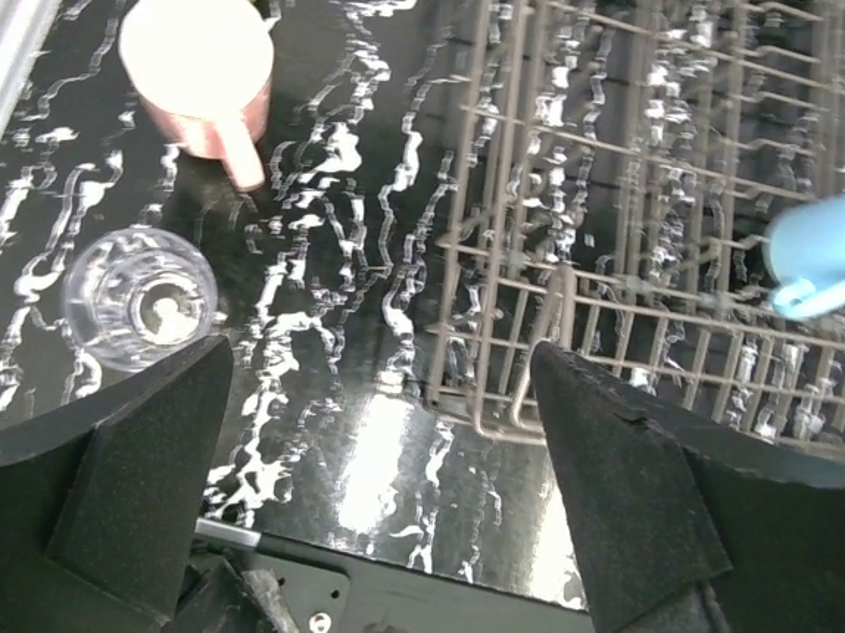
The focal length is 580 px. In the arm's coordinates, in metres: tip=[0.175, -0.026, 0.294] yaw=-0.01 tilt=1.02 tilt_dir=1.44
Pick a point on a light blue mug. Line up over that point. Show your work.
Light blue mug: pixel (814, 236)
Where the gripper would land: (309, 362)
Offset right in the picture ≈ 0.377 m
Offset up in the picture ≈ 0.101 m
Picture right, in the arm's axes = (cos(yaw), sin(yaw)) = (cos(-0.01), sin(-0.01)) = (1.000, -0.010)
Picture up, in the arm's axes = (-sin(yaw), cos(yaw)) = (0.010, 1.000)
Move = offset right × picture right + offset up × picture up = 0.377 × (1.000, -0.010) + 0.101 × (0.010, 1.000) = (0.378, 0.097) m
New position = tip + move = (0.175, -0.026) + (0.378, 0.097) = (0.553, 0.071) m
Distance to move = √(0.378² + 0.097²) = 0.390 m
Lined up to begin with (within 0.02 m)? 0.390 ≥ 0.02, so no
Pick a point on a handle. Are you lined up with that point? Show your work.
Handle: pixel (242, 158)
Where the gripper would land: (309, 362)
Offset right in the picture ≈ -0.050 m
Offset up in the picture ≈ 0.120 m
Picture right, in the arm's axes = (cos(yaw), sin(yaw)) = (cos(-0.01), sin(-0.01)) = (1.000, -0.010)
Picture up, in the arm's axes = (-sin(yaw), cos(yaw)) = (0.010, 1.000)
Move = offset right × picture right + offset up × picture up = -0.050 × (1.000, -0.010) + 0.120 × (0.010, 1.000) = (-0.049, 0.120) m
New position = tip + move = (0.175, -0.026) + (-0.049, 0.120) = (0.126, 0.094) m
Distance to move = √((-0.049)² + 0.120²) = 0.130 m
Lined up (within 0.02 m)? 0.130 ≥ 0.02, so no
